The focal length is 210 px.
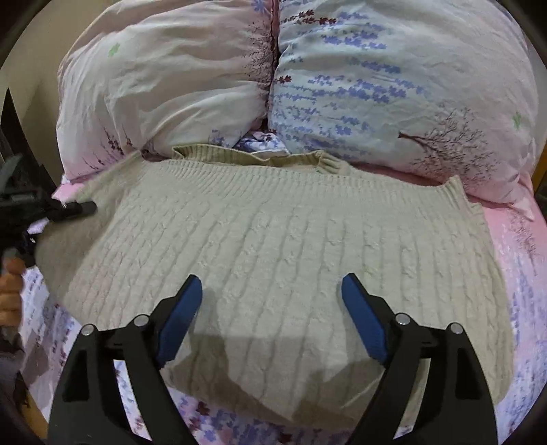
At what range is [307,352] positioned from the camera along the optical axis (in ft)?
0.294

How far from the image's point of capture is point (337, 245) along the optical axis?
133mm

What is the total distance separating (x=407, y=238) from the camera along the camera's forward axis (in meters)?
0.132

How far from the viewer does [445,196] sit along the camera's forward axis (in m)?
0.167

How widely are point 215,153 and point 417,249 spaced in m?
0.230

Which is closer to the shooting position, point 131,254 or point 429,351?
point 429,351

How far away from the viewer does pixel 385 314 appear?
7.5 centimetres

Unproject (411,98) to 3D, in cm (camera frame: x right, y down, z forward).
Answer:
(13.0, -11.8, 14.0)

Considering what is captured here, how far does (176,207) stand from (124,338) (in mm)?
128

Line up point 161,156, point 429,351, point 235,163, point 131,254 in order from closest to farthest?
point 429,351 → point 131,254 → point 235,163 → point 161,156

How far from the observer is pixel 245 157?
230 millimetres

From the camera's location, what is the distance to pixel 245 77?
207mm

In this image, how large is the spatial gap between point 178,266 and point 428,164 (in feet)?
0.827

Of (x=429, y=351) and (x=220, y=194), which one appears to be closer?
(x=429, y=351)

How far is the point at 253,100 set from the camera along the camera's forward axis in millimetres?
224

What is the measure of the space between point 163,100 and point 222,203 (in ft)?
0.538

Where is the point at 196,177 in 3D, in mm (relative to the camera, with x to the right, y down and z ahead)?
(-80, -48, 205)
